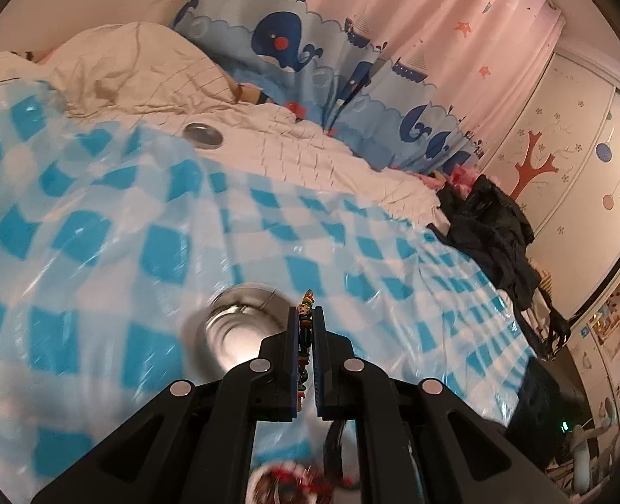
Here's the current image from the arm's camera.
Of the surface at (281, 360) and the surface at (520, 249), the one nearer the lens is the surface at (281, 360).
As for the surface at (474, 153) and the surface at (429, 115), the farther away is the surface at (474, 153).
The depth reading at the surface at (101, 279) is 6.4 inches.
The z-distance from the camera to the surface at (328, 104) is 36.2 inches.
